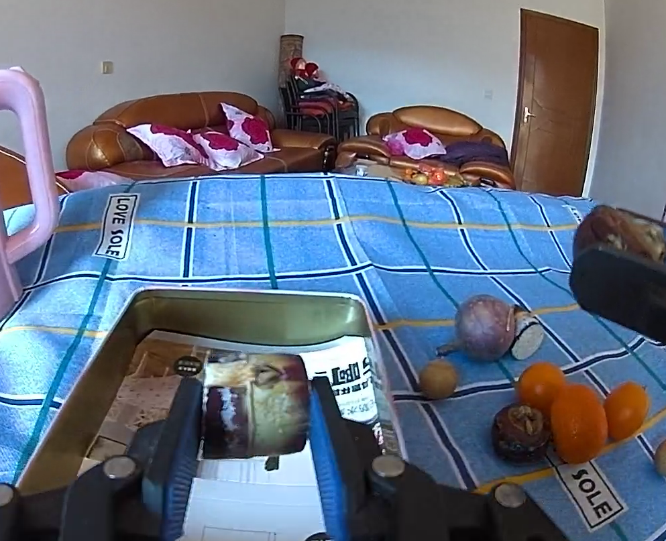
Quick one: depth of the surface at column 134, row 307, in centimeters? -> Roughly 23.6 cm.
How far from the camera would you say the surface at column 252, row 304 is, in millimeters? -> I'd say 261 mm.
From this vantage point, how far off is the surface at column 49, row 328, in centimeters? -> I'd estimate 25.3 cm.
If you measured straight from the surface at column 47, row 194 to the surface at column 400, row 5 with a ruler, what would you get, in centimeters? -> Estimated: 446.3 cm.
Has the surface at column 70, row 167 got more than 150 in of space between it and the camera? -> no
